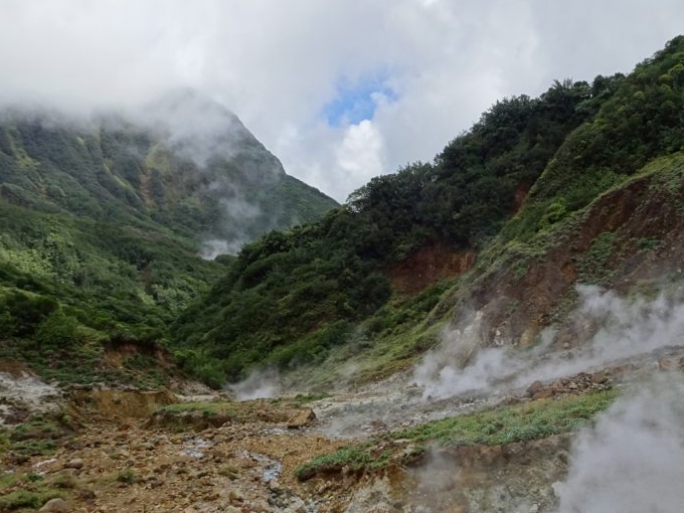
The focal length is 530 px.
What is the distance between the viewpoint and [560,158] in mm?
27888

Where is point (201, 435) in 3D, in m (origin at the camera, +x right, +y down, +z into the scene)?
(-4.13, 5.34, 15.69)

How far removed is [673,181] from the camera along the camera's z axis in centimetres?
1904

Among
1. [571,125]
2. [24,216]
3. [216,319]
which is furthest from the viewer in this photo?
[24,216]

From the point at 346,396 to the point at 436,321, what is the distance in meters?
7.13

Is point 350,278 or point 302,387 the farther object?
point 350,278

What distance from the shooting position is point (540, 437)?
769cm

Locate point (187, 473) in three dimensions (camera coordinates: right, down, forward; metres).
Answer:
(-3.10, 4.40, 10.66)

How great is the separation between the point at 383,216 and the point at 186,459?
2985 centimetres

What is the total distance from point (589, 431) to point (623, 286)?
11.6m

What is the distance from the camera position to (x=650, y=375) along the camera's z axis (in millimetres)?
9829

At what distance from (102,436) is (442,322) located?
1468cm

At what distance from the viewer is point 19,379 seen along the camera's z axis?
63.2ft

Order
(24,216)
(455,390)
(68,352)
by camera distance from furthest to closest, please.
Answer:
(24,216), (68,352), (455,390)

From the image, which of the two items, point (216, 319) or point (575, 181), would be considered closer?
point (575, 181)

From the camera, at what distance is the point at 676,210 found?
18.0 m

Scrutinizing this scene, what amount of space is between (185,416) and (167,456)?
6069mm

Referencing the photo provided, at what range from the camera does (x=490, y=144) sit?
126ft

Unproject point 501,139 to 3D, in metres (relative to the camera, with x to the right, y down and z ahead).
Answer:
(11.71, -8.47, 38.31)

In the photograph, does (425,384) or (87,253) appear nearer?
(425,384)

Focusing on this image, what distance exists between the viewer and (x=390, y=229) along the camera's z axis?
3901 centimetres

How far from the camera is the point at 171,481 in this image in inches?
394

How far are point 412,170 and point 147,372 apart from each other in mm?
25282
